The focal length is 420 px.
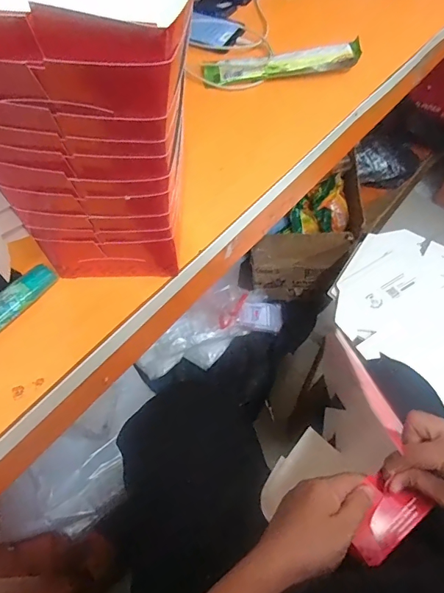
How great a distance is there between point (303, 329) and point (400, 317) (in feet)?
1.090

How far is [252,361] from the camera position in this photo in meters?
1.081

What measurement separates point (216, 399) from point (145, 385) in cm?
18.4

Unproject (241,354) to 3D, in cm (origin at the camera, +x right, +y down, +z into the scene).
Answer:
(5.0, 14.7, 107.2)

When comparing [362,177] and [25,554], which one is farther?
[362,177]

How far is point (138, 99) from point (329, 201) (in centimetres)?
87.4

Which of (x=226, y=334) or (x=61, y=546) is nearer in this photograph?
(x=61, y=546)

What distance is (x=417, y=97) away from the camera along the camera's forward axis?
152.5 centimetres

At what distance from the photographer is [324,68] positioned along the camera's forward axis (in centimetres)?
55.4

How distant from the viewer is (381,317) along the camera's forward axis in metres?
0.817

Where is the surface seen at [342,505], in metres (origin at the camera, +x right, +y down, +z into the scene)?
(0.106, 0.184, 0.372)

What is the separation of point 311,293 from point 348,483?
73.2cm

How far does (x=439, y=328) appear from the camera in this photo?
812mm

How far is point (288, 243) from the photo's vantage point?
993mm

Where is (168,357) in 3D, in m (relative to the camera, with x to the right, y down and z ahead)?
(-0.131, 0.149, 1.034)

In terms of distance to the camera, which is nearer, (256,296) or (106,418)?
(106,418)

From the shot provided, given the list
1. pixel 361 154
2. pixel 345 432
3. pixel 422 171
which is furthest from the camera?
pixel 422 171

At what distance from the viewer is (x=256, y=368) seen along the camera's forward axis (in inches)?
42.69

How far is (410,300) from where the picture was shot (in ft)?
2.739

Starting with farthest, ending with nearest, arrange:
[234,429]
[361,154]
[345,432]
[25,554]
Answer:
[361,154], [234,429], [25,554], [345,432]

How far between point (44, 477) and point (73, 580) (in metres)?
0.201

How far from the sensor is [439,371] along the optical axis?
2.590 ft

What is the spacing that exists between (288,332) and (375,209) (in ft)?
1.859
